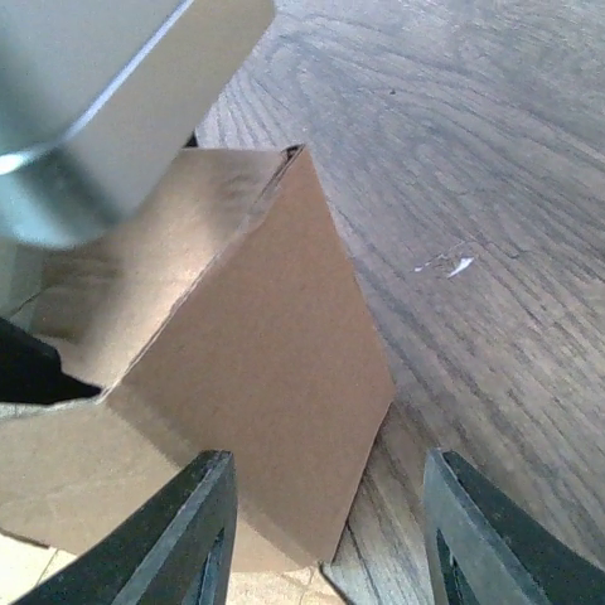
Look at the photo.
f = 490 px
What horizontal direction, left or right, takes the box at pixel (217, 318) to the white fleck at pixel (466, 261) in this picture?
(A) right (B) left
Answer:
(A)
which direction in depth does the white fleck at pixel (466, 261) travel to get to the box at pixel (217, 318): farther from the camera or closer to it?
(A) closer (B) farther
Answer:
(A)
